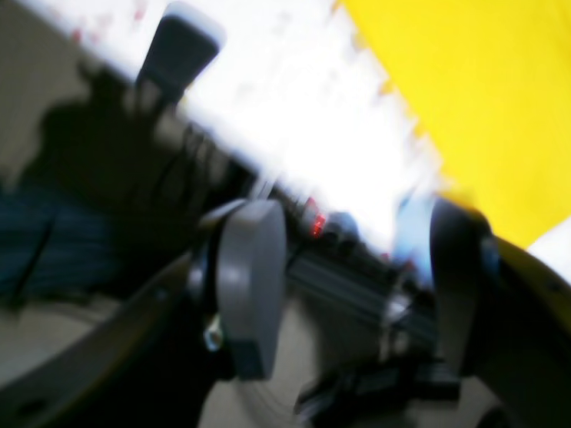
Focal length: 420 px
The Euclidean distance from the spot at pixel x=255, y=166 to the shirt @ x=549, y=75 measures 15.3 centimeters.
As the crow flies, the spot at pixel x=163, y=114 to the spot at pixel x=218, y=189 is 4.7 centimeters.
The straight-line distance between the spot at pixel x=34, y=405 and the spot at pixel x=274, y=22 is 20.4 centimeters.
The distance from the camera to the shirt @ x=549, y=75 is 19.5 centimeters.
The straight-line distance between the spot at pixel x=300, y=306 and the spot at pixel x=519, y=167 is 13.0 centimeters.
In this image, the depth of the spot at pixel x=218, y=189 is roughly 21.9 centimeters.
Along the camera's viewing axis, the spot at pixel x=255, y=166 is 21.6 centimeters out.
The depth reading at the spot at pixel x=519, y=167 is 19.4 centimeters.
